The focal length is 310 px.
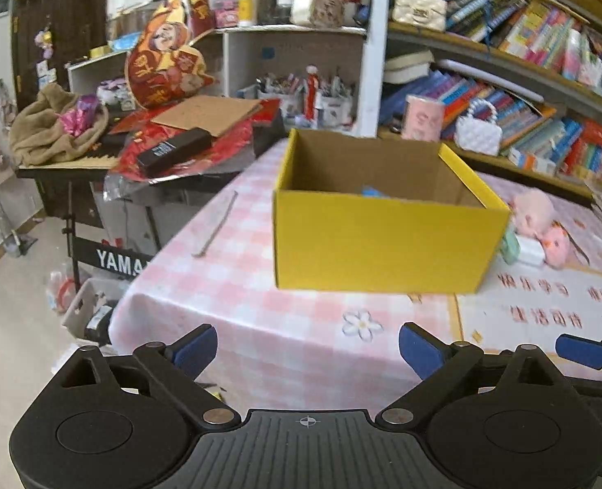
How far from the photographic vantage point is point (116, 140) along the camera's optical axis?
70.8cm

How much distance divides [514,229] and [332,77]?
0.761 metres

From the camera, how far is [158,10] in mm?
633

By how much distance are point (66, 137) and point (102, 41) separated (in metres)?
0.783

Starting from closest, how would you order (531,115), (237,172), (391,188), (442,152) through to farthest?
(442,152) < (391,188) < (237,172) < (531,115)

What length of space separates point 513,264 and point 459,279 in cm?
15.4

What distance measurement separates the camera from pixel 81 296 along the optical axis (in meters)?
1.077

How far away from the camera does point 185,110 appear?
2.447 ft

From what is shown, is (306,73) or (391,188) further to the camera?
(306,73)

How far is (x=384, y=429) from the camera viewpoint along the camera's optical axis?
0.055m

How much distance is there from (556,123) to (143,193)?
1.452 metres

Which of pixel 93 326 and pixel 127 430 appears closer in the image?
pixel 127 430

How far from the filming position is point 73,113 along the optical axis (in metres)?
0.731

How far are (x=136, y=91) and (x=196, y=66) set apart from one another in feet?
0.657

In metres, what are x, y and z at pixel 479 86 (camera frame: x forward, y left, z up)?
(0.641, -0.477, 0.433)

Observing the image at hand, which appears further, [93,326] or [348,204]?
[93,326]

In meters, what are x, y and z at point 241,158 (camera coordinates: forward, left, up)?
(0.588, 0.120, 0.173)

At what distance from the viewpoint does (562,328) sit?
27.9 cm

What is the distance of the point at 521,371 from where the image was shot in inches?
2.70

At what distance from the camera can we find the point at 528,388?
57mm

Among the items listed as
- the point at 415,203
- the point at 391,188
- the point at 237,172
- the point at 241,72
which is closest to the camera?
the point at 415,203

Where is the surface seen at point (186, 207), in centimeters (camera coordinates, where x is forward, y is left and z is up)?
(113.4, 44.8, 14.5)

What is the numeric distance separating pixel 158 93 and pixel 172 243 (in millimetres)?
629
